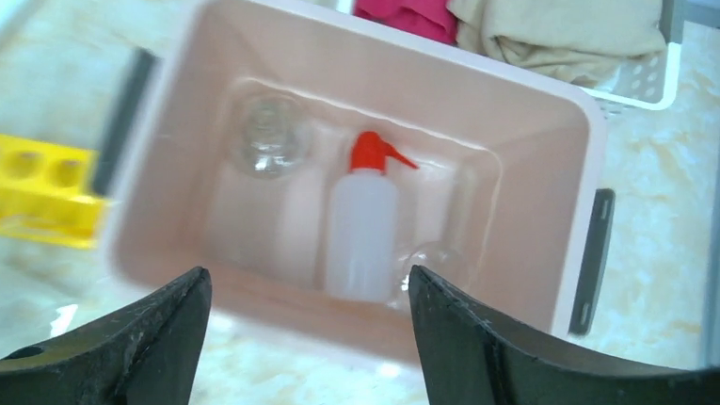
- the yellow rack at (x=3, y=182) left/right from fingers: Left by 22.7 centimeters
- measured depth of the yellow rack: 29.3 centimeters
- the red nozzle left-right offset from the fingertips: Right by 5.0 centimeters
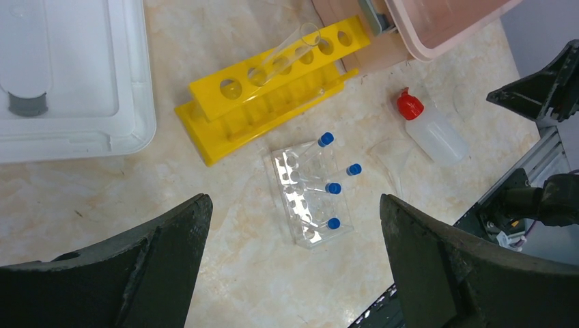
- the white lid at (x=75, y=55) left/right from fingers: Left by 22.6 centimeters
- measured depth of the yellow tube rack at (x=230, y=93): 28.6 centimeters
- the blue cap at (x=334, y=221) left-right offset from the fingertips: Right by 4.6 centimeters
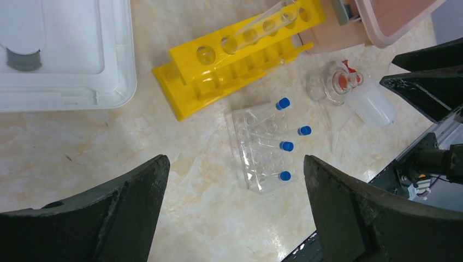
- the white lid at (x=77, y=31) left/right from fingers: Left by 18.5 centimeters
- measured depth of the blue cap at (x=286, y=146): 31.6 centimeters
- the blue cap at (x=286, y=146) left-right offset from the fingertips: Right by 6.9 centimeters
